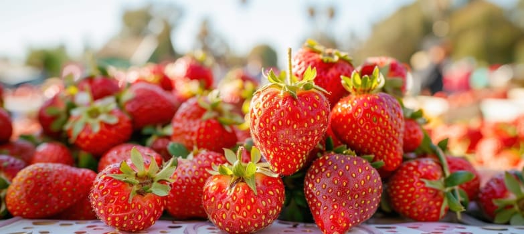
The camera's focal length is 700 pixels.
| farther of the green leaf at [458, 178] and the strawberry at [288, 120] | the green leaf |
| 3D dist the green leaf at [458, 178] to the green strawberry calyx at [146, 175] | 16.2 centimetres |
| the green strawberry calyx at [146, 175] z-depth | 31.9 centimetres |
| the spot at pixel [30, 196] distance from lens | 34.8 centimetres |
